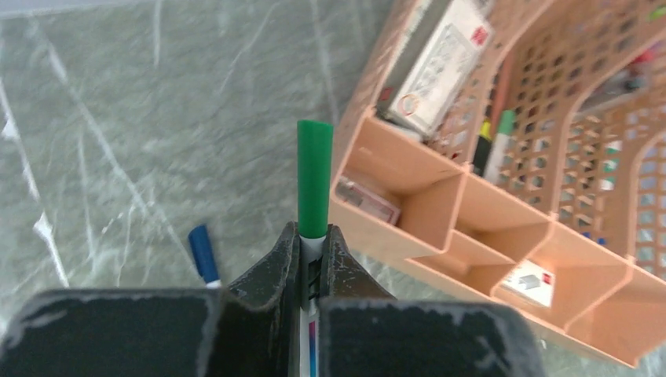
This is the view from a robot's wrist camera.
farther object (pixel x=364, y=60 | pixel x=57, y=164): pixel x=364, y=60
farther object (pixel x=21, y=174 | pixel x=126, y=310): pixel x=21, y=174
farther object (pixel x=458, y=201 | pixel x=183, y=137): pixel x=183, y=137
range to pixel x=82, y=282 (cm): 22.3
